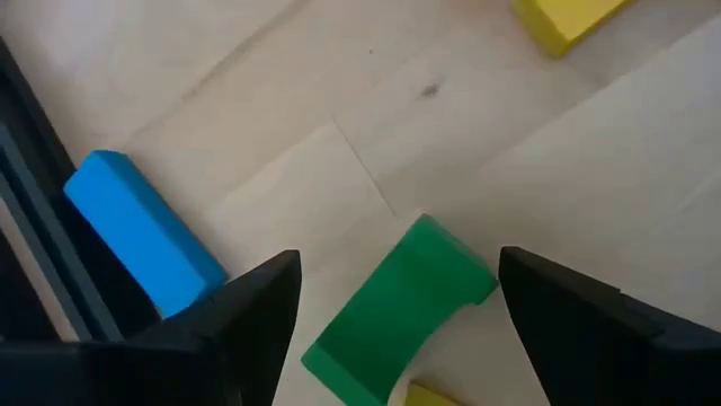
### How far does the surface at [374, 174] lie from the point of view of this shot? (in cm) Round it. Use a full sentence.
Looking through the camera, the surface at [374, 174] is about 14 cm away.

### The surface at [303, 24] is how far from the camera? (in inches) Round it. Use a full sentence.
The estimated depth of the surface at [303, 24] from the camera is 5 in.

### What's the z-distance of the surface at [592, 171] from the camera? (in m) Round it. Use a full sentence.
The distance from the camera to the surface at [592, 171] is 0.12 m.

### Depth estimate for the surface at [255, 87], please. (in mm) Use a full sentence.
Measured from the camera, the surface at [255, 87] is 144 mm away.

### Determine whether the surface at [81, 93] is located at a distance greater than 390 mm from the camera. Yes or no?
no

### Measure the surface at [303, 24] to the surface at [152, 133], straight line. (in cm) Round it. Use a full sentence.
distance from the surface at [303, 24] to the surface at [152, 133] is roughly 8 cm

